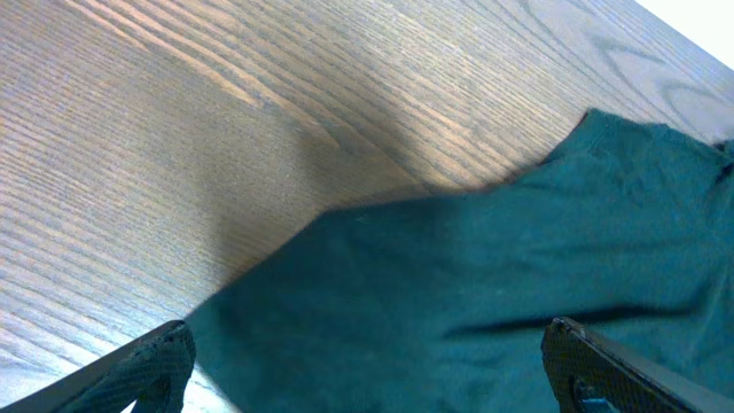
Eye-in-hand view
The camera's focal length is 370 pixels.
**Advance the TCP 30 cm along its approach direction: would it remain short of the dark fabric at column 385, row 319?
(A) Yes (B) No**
(B)

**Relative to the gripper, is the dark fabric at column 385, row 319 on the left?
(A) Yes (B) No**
(B)

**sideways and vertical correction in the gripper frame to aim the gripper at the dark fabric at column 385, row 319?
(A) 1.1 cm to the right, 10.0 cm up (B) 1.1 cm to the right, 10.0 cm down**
(B)

